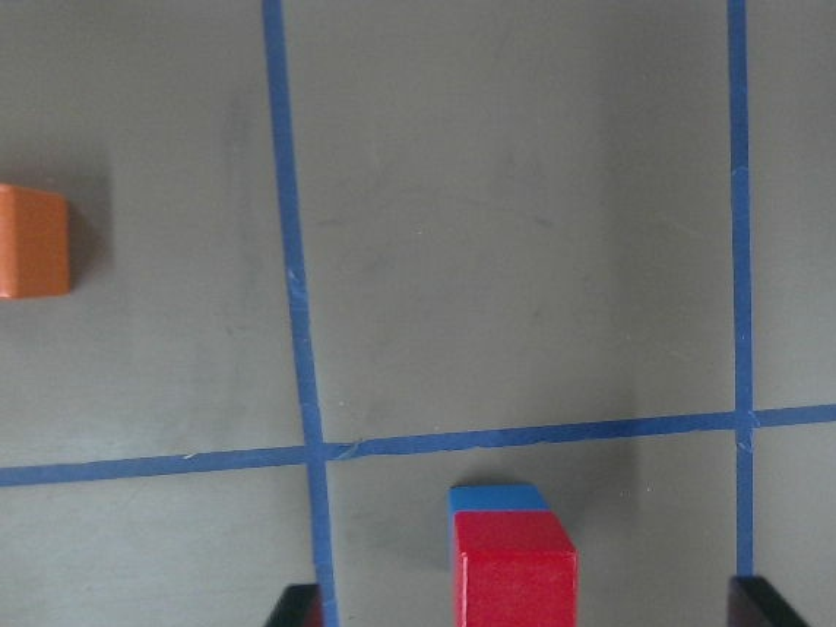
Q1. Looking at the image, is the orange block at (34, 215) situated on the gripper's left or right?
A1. left

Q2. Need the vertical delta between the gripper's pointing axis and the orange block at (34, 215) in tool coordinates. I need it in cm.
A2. 10.2 up

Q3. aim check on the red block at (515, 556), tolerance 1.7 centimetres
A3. No.

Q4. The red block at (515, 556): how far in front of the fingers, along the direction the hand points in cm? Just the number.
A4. 10.6

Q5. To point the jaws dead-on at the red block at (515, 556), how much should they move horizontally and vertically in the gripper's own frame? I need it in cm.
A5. 0.5 right, then 3.6 down

